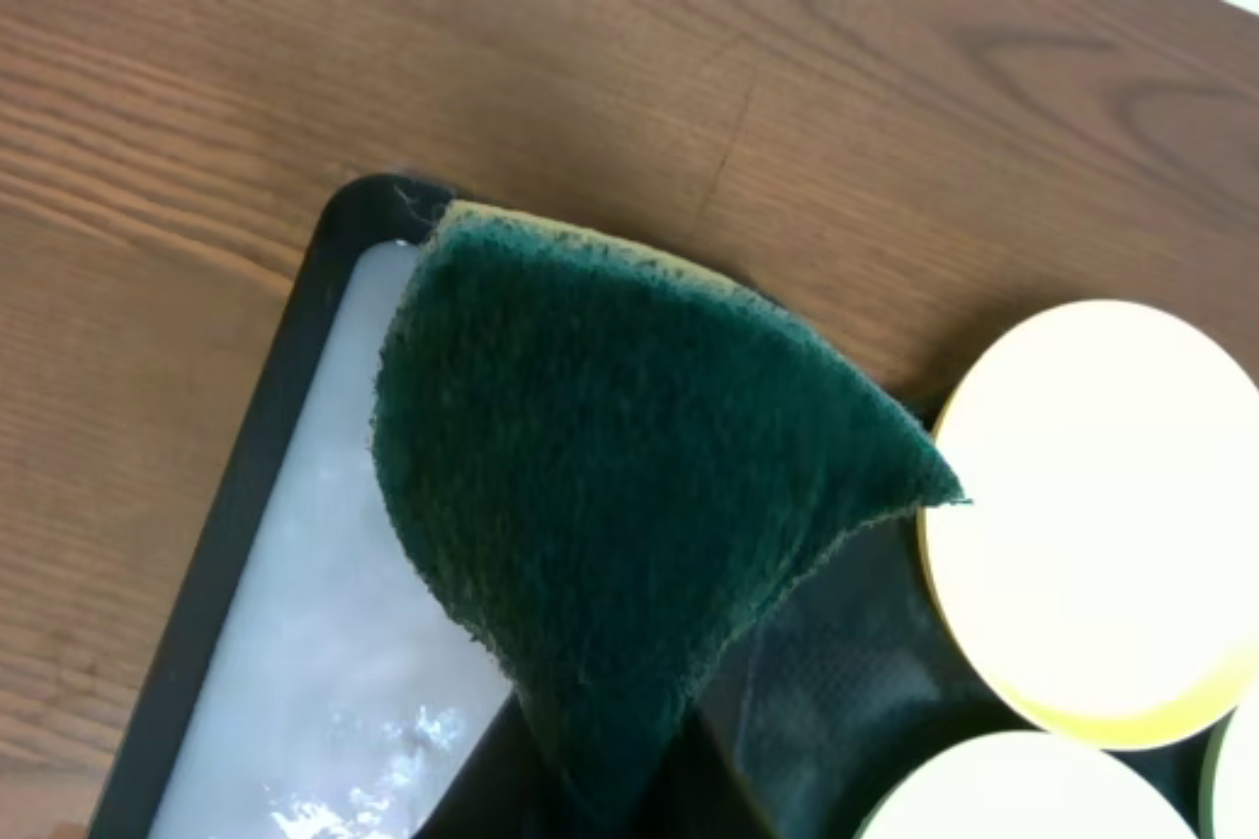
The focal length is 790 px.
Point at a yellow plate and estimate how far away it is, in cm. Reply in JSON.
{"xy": [1114, 560], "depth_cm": 35.0}
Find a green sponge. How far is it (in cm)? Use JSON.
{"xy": [638, 448], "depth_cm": 6.6}
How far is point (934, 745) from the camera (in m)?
0.319
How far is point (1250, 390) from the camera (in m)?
0.340
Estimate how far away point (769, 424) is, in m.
0.067
